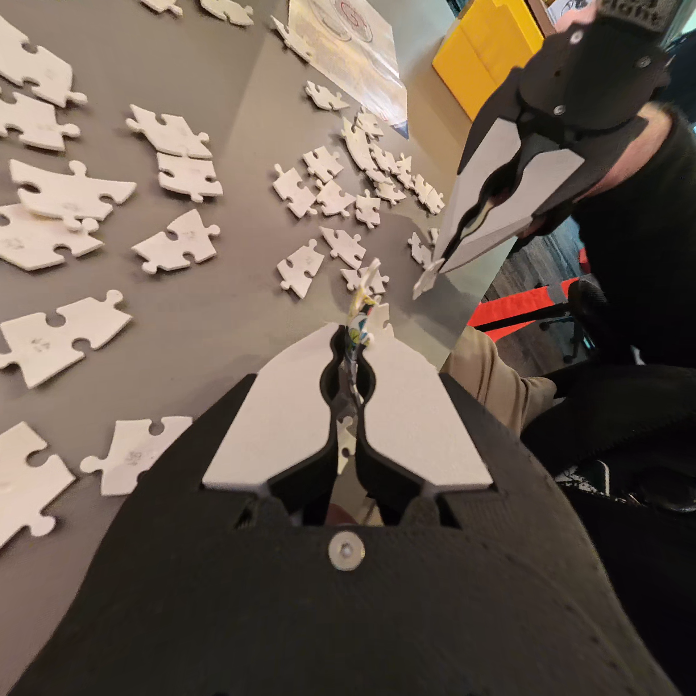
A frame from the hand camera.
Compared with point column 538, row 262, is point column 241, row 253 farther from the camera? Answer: No
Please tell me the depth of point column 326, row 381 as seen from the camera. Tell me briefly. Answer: About 3.8 inches from the camera.
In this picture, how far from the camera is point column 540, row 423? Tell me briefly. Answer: Roughly 12.6 inches.
